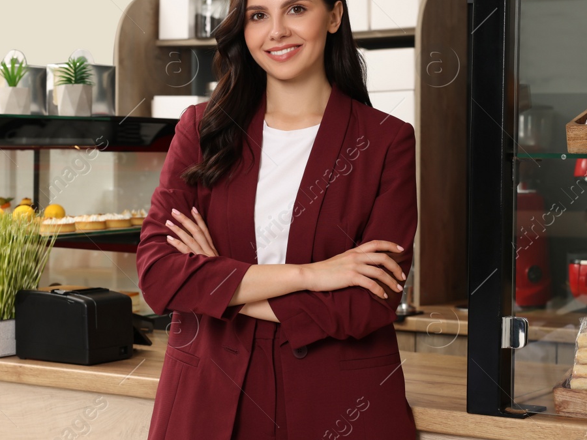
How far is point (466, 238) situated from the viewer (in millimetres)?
4161

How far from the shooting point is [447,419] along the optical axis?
181 cm

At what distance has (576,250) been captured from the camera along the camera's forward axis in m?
1.90

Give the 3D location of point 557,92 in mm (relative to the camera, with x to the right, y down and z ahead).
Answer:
(486, -233, 1756)

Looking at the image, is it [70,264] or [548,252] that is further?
[70,264]

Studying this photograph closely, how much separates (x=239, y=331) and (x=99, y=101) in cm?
228

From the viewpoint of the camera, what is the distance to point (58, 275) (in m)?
3.06

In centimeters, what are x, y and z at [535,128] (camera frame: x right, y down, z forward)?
(44, -17, 173)

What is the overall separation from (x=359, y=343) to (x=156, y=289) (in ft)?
1.23

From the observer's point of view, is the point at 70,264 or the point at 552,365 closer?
the point at 552,365

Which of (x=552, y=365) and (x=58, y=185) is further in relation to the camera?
(x=58, y=185)

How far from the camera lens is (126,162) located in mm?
3321

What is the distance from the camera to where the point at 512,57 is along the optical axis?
5.65ft

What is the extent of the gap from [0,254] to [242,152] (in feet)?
2.68

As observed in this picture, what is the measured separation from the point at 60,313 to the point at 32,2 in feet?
10.9

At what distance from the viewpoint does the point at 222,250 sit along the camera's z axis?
1.79 meters

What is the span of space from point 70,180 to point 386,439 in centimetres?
177

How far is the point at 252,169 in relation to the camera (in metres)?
1.78

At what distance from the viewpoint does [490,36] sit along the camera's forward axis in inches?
67.7

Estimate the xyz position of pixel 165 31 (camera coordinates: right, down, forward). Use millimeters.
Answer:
(-589, -871, 4442)

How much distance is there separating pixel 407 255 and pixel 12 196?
1.54 meters
